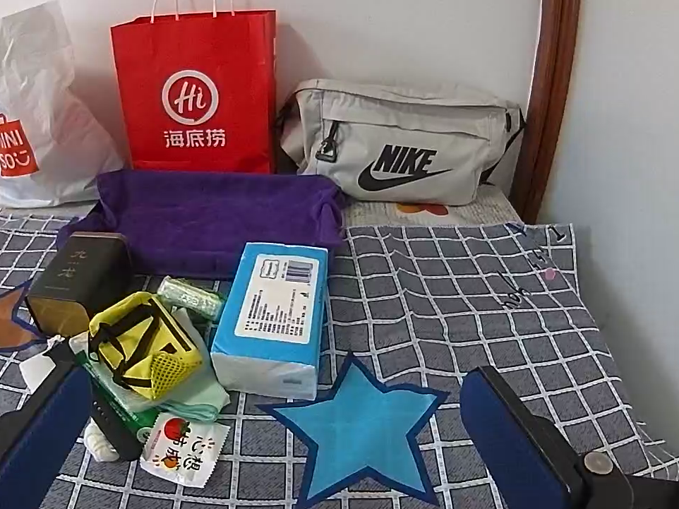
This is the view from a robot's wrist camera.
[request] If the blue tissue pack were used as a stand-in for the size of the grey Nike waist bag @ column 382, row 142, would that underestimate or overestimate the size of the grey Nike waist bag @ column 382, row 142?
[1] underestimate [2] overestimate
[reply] 1
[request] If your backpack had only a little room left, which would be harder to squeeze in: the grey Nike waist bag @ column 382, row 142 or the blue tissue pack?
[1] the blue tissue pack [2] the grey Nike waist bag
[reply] 2
